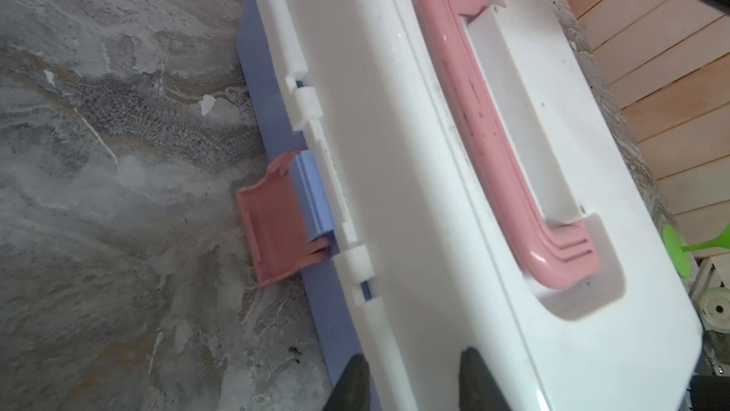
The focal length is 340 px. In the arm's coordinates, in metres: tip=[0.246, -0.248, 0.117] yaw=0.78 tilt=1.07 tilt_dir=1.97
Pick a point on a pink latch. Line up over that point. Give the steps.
Pink latch: pixel (282, 250)
Where the gripper would land: (290, 374)
Gap right in the image: about -0.021 m
Gap up in the image: about 0.047 m
Image right, in the arm's axes = (cos(yaw), sin(yaw)) = (cos(0.78), sin(0.78)) = (0.711, 0.703)
Image up, in the arm's axes = (-sin(yaw), cos(yaw)) = (-0.703, 0.711)
Move = gap right * image right + gap up * image up = -0.021 * (0.711, 0.703) + 0.047 * (-0.703, 0.711) = (-0.048, 0.019) m
Target = tip + move = (0.246, -0.248) + (-0.048, 0.019) = (0.198, -0.229) m
Length of the move = sqrt((-0.048)^2 + 0.019^2) = 0.052 m
Lined up to begin with (within 0.02 m)? 0.052 >= 0.02, so no
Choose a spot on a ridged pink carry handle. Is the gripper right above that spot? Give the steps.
Ridged pink carry handle: pixel (555, 252)
Where the gripper would land: (290, 374)
Gap right in the image: about 0.044 m
Gap up in the image: about 0.032 m
Image right, in the arm's axes = (cos(yaw), sin(yaw)) = (cos(0.78), sin(0.78)) = (0.711, 0.703)
Image up, in the arm's axes = (-sin(yaw), cos(yaw)) = (-0.703, 0.711)
Move = gap right * image right + gap up * image up = 0.044 * (0.711, 0.703) + 0.032 * (-0.703, 0.711) = (0.009, 0.054) m
Target = tip + move = (0.246, -0.248) + (0.009, 0.054) = (0.255, -0.194) m
Length of the move = sqrt(0.009^2 + 0.054^2) = 0.055 m
Lined up (within 0.02 m)? 0.055 >= 0.02, so no
